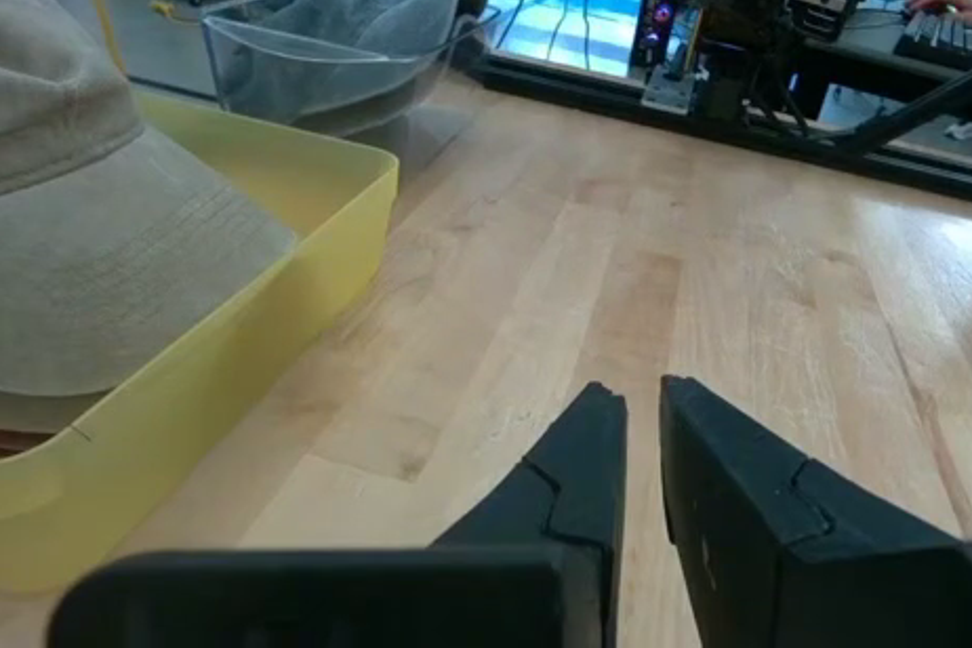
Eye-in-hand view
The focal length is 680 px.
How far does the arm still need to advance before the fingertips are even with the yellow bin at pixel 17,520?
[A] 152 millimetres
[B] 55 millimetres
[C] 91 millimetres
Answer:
B
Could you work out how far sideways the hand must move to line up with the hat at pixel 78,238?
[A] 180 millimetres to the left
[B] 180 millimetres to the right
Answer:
A
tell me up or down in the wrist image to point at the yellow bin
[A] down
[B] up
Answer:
A
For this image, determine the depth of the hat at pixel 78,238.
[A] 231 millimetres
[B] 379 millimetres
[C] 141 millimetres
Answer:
A
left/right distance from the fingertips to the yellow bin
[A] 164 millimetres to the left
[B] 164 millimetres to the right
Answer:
A
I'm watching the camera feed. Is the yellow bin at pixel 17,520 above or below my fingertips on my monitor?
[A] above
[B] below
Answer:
B
